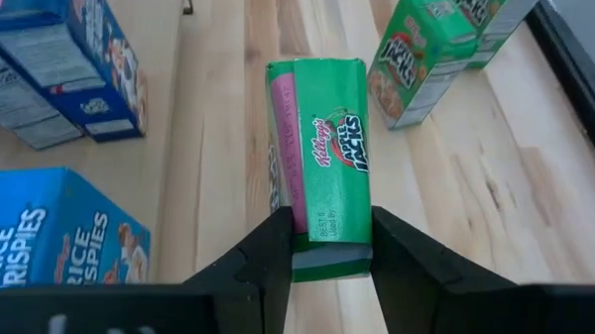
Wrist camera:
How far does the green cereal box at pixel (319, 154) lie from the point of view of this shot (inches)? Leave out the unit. 4.0
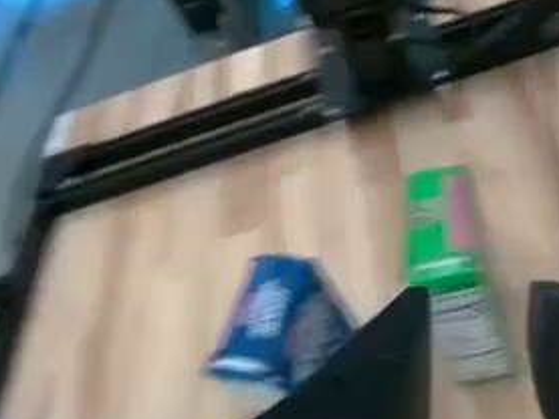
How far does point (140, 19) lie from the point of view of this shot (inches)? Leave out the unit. 118.0
